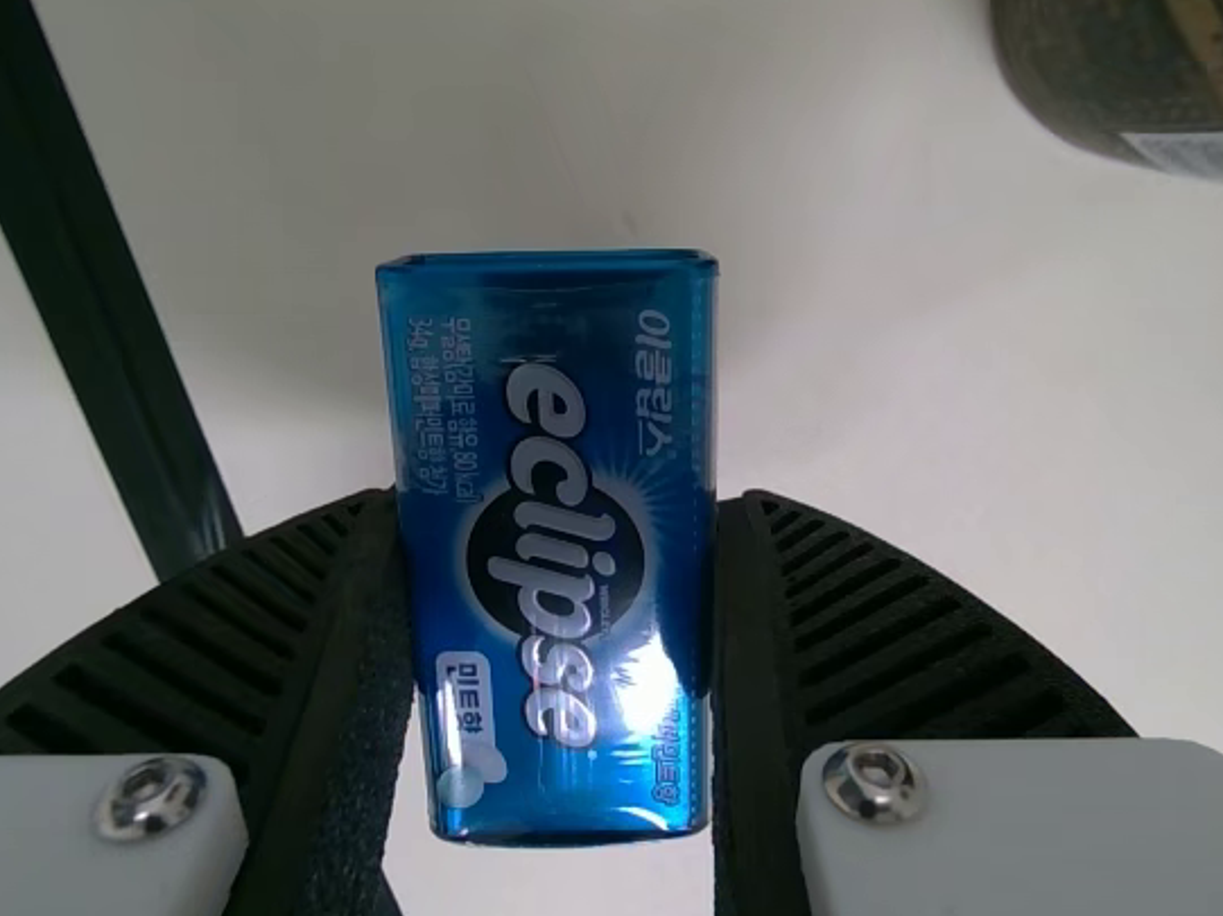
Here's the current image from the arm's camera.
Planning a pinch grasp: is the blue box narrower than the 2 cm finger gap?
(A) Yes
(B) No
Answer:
B
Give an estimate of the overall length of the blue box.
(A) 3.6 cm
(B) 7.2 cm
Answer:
B
